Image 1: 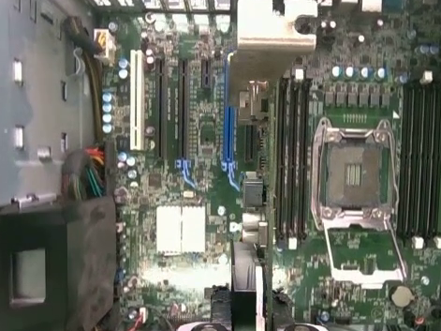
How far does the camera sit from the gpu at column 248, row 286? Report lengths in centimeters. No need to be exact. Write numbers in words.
Thirteen centimetres.
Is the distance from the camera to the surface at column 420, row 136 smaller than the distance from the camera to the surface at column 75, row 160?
No.
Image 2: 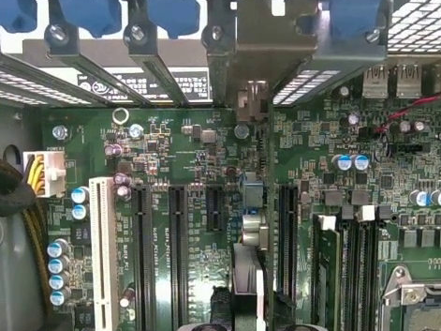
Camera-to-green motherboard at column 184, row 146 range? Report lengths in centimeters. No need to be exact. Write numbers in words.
Twenty-one centimetres.
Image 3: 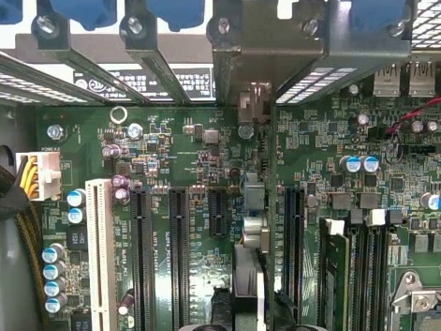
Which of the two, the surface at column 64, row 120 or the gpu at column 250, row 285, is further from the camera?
The surface at column 64, row 120.
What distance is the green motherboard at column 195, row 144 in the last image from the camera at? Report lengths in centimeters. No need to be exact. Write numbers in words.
Twenty centimetres.
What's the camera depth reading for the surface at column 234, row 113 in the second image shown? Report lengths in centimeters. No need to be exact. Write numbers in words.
Twenty-one centimetres.
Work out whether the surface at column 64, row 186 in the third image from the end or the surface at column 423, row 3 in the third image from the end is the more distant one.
The surface at column 423, row 3 in the third image from the end.
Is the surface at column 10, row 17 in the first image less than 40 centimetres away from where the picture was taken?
Yes.
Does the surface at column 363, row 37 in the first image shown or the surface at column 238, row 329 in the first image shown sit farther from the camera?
The surface at column 363, row 37 in the first image shown.
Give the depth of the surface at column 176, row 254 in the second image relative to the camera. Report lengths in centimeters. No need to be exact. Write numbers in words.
Twenty-one centimetres.
